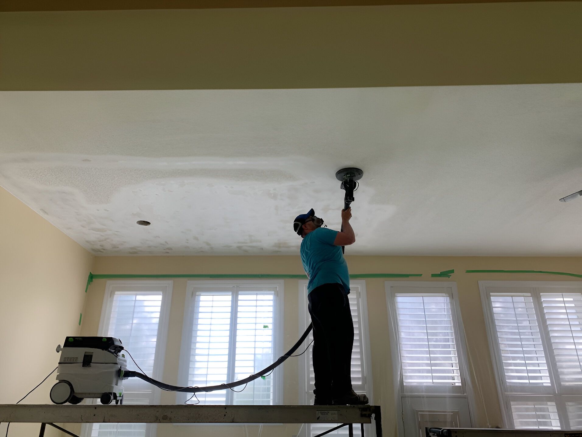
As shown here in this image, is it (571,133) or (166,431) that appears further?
(166,431)

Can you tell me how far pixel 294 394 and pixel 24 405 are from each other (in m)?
2.33

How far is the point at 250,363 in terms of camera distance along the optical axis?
4.01 meters

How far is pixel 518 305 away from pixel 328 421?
10.1ft

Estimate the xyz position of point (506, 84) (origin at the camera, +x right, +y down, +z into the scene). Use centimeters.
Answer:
(98, -61, 194)

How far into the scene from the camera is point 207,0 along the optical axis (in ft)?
6.35

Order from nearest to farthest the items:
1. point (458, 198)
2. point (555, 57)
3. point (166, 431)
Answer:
1. point (555, 57)
2. point (458, 198)
3. point (166, 431)

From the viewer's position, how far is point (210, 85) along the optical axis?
196cm

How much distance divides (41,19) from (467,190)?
271cm

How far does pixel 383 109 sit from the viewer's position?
2.15 meters

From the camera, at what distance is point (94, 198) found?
10.3 ft

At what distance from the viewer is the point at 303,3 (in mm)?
1919

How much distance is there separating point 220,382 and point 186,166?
2222mm

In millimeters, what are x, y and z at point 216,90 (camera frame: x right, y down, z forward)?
(-345, -595, 1984)

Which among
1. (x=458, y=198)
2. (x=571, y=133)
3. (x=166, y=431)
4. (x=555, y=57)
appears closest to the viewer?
(x=555, y=57)

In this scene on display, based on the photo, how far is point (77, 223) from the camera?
11.9 feet

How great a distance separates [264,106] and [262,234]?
1873mm

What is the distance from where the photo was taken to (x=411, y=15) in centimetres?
191

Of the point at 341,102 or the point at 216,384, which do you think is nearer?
the point at 341,102

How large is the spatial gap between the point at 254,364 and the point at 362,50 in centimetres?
305

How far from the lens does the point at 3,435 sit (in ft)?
10.0

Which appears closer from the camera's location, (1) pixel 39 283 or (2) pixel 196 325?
(1) pixel 39 283

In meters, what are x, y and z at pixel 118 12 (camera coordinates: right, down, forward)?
(-0.78, -0.93, 1.94)
